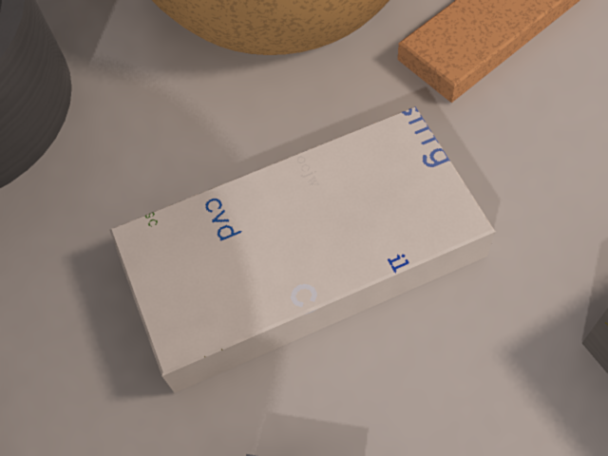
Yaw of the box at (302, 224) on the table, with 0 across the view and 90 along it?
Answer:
24°.
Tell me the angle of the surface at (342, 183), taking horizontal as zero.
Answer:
0°.
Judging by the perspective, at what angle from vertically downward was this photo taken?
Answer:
28°.
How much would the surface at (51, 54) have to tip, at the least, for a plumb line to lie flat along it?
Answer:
0°.
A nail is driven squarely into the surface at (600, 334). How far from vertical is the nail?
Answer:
90°.
